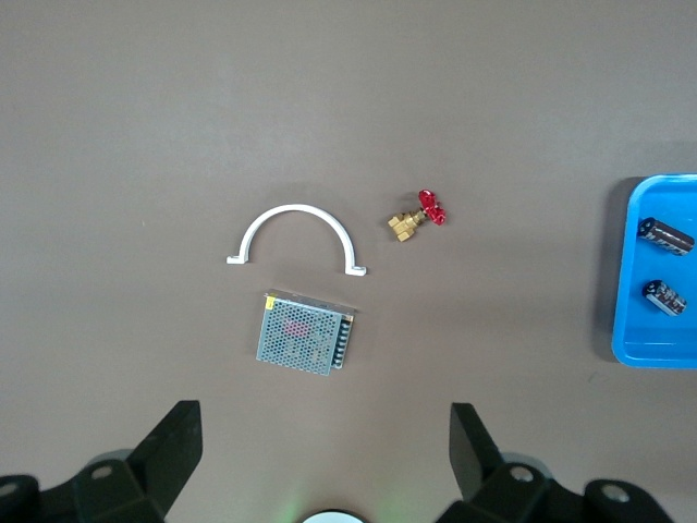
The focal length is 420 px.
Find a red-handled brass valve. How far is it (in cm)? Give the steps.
Position in the image: (403, 223)
Endpoints: (394, 231), (439, 202)
Size in pixels = √((439 - 394)² + (231 - 202)²) = 54 px
Real size ≈ 7.1 cm
Depth = focal length × real size / size in pixels = 420 × 7.1 / 54 = 55.2 cm
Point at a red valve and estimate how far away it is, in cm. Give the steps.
Position in the image: (433, 211)
Endpoints: (421, 190), (442, 223)
Size in pixels = √((442 - 421)² + (223 - 190)²) = 39 px
Real size ≈ 5.2 cm
Depth = focal length × real size / size in pixels = 420 × 5.2 / 39 = 56.0 cm
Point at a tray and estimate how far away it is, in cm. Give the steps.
Position in the image: (649, 338)
Endpoints: (654, 175), (654, 366)
Size in pixels = 366 - 175 = 191 px
Real size ≈ 26.0 cm
Depth = focal length × real size / size in pixels = 420 × 26.0 / 191 = 57.2 cm
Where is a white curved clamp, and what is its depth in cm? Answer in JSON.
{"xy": [350, 256], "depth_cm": 59.2}
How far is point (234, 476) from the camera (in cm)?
70.1
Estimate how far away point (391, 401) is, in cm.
65.3
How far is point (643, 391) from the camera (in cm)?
62.1
